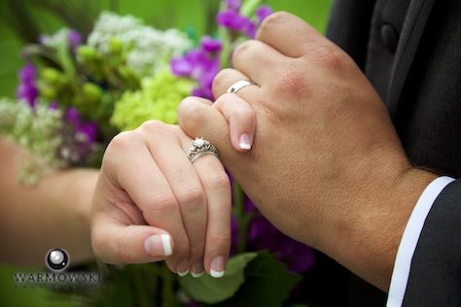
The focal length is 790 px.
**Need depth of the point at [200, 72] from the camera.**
669 millimetres

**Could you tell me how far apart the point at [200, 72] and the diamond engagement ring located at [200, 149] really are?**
136 millimetres

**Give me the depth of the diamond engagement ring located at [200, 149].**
550 millimetres

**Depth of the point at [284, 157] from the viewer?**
554 millimetres

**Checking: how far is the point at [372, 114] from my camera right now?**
569 millimetres

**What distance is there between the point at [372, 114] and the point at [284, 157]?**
74 millimetres

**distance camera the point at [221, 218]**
520 millimetres

